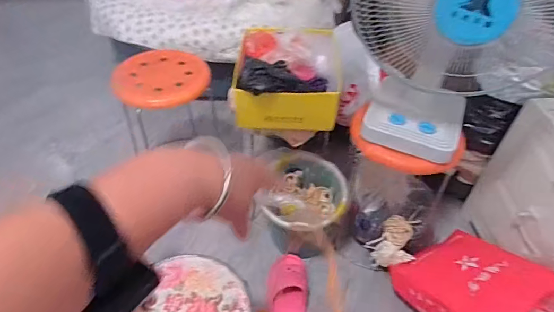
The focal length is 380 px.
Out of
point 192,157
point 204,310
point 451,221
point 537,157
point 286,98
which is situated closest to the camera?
point 192,157

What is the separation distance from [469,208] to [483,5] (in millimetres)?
805

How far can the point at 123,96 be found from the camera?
107.1 cm

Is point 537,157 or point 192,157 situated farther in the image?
point 537,157

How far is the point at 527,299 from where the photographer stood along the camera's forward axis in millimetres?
831

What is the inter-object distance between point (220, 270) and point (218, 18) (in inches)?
42.50

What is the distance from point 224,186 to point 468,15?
613 millimetres

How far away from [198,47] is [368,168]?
83.4cm

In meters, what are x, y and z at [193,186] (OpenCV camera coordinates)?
(-0.059, 0.021, 0.268)

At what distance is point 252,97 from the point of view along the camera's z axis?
895mm

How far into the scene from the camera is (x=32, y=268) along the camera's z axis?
0.185 meters

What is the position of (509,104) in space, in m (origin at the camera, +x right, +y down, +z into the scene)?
(0.685, -0.152, 1.120)

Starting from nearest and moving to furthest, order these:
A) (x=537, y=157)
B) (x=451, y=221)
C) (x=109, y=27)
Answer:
(x=537, y=157), (x=451, y=221), (x=109, y=27)

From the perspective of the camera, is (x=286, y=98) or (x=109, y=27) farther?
(x=109, y=27)

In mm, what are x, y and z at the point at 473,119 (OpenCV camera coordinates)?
(591, -111, 1147)

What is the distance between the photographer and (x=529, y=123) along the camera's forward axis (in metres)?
1.029

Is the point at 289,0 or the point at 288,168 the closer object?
the point at 288,168

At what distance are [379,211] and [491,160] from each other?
0.393 metres

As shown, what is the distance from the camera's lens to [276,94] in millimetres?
878

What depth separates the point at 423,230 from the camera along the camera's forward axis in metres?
1.111

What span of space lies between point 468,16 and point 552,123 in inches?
18.49

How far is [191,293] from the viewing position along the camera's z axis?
0.798 meters

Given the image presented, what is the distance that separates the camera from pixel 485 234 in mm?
1204
